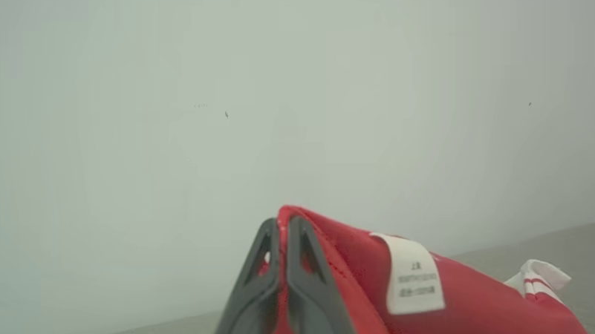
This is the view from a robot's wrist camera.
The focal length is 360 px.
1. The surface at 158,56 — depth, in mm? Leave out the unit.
548
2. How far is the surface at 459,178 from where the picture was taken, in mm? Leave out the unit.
706
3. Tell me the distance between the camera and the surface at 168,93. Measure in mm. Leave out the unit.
557
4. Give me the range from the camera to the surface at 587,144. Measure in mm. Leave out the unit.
775
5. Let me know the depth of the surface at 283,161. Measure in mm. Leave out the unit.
614
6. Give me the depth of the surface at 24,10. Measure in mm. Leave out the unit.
497
